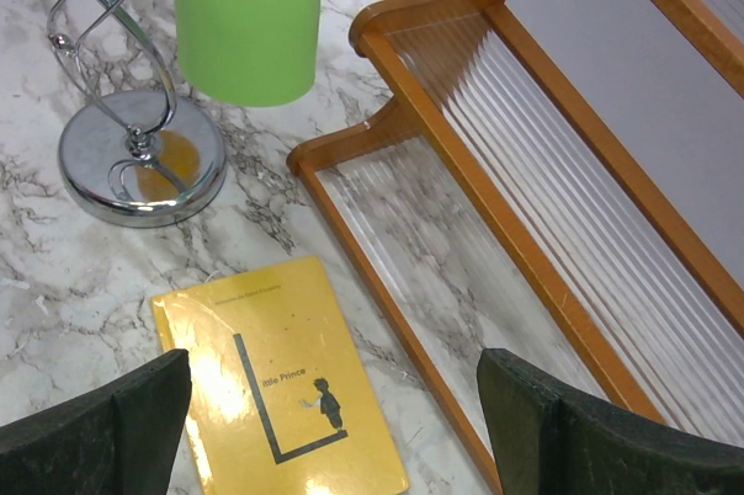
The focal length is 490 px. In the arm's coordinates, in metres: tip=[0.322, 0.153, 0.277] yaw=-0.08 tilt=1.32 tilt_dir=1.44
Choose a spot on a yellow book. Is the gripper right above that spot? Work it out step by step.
Yellow book: at (282, 420)
Where the gripper would land: (275, 455)
Error right in the image ≈ 0.004 m
Error up in the image ≈ 0.026 m
Image right, in the arm's axes = (cos(yaw), sin(yaw)) = (cos(-0.08), sin(-0.08)) = (0.997, -0.080)
Image up, in the arm's axes = (-sin(yaw), cos(yaw)) = (0.080, 0.997)
Move = error right × image right + error up × image up = 0.004 × (0.997, -0.080) + 0.026 × (0.080, 0.997) = (0.006, 0.026) m
Target = tip + move = (0.322, 0.153) + (0.006, 0.026) = (0.328, 0.179) m
Length of the move = √(0.006² + 0.026²) = 0.027 m
Lined up (within 0.02 m)? 0.027 ≥ 0.02, so no
